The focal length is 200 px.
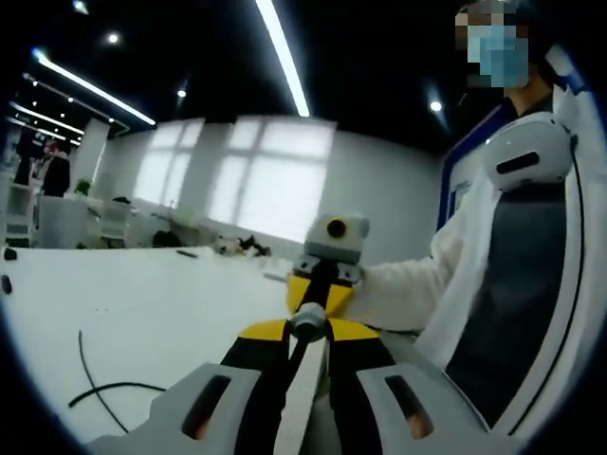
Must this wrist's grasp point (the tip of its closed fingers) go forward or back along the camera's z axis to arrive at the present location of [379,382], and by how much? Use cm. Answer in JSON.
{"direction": "back", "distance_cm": 6.8}

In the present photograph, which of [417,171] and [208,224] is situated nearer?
[417,171]

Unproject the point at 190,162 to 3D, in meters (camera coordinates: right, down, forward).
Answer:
(-1.955, -1.130, 2.848)

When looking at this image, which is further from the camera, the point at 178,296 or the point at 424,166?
the point at 424,166

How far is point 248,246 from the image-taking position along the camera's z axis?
1872 millimetres

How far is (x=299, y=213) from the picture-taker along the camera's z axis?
2610 millimetres

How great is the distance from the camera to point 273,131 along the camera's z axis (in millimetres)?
2702

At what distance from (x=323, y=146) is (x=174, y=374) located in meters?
2.802

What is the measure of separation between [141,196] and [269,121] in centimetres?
288.1

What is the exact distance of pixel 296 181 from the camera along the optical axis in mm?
2629

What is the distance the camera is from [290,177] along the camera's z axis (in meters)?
2.640

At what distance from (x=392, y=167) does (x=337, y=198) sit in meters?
0.903

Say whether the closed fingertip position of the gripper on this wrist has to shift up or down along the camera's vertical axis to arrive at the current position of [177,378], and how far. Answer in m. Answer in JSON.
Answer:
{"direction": "down", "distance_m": 0.251}

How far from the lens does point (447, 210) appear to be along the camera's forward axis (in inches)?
82.43

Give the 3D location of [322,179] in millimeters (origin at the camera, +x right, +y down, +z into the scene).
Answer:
(222, -658, 2589)

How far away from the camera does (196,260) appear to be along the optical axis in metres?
1.202

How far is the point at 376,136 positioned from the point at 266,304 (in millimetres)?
2638

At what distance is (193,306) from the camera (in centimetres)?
60.5

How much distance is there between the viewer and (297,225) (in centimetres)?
260.9

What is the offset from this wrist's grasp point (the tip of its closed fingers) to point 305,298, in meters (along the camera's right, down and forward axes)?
(-0.004, 0.003, 0.056)

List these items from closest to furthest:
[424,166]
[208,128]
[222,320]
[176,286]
[222,320], [176,286], [424,166], [208,128]

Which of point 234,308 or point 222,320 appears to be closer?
point 222,320

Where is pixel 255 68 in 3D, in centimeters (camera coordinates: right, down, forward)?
(-66.5, -212.0, 195.5)

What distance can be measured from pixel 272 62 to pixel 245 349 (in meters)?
2.756

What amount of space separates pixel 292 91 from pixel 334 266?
2.230 metres

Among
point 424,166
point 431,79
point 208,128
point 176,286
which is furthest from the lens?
point 208,128

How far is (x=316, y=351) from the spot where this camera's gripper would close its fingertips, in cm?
53.5
